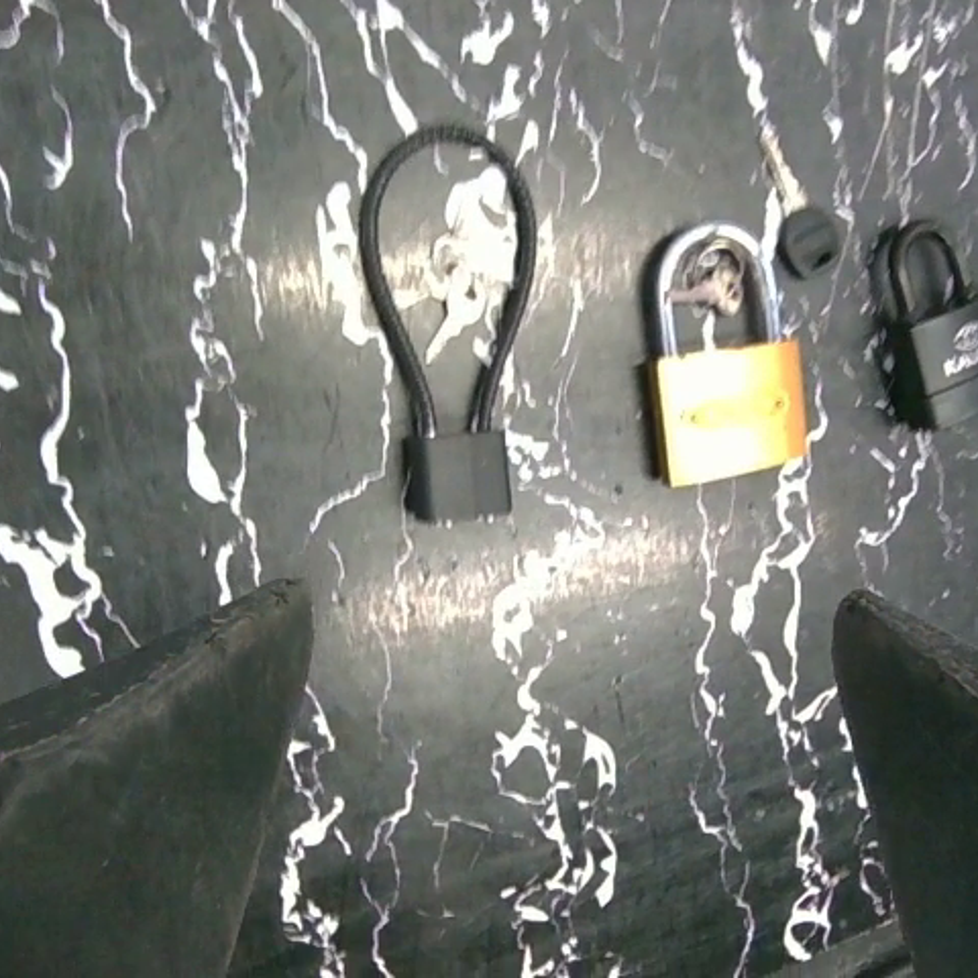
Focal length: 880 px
<question>Estimate how far the lock at (728, 392) sits to the left or right of the gripper tips.
1) left by 6.0 cm
2) right by 6.0 cm</question>
<answer>2</answer>
<question>Could you say whether the silver shackle at (722, 233) or the small all-black padlock at (950, 375) is closer to the end effector tips?
1) the small all-black padlock
2) the silver shackle</question>
<answer>2</answer>
<question>In which direction and by how much should the end effector translate sideways to align with the key at (811, 243)?
1) left by 10.0 cm
2) right by 10.0 cm</question>
<answer>2</answer>
<question>What is the remaining forward travel for the fingers to reach the lock at (728, 392)?
1) 4.3 cm
2) 8.6 cm
3) 2.1 cm
4) 17.5 cm</question>
<answer>4</answer>
<question>Would a 15 cm advance of the TCP along its approach vector fall short of the key at (811, 243)?
1) Yes
2) No</question>
<answer>1</answer>
